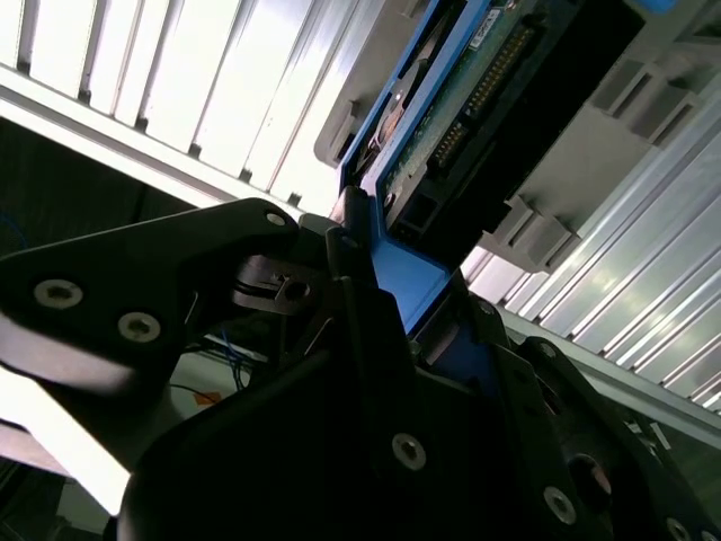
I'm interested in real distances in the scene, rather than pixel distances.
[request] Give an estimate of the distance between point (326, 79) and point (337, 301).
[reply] 24.5 cm.
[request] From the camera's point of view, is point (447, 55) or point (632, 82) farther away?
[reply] Point (632, 82).
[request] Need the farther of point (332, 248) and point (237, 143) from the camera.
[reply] Point (237, 143).
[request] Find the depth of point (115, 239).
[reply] 8.2 cm.
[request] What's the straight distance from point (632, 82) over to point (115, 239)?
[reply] 30.3 cm.
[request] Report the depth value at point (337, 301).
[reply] 9.3 cm.
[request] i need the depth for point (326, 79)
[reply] 29.8 cm.
